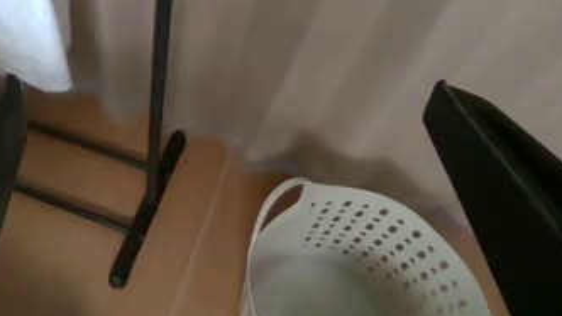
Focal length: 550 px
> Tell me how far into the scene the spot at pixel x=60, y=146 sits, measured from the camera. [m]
Roughly 1.24 meters
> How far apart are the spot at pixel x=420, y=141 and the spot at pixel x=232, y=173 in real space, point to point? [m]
Roughly 0.45 meters
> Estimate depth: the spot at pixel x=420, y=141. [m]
Roughly 1.11 meters
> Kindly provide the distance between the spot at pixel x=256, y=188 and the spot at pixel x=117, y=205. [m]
Roughly 0.34 meters
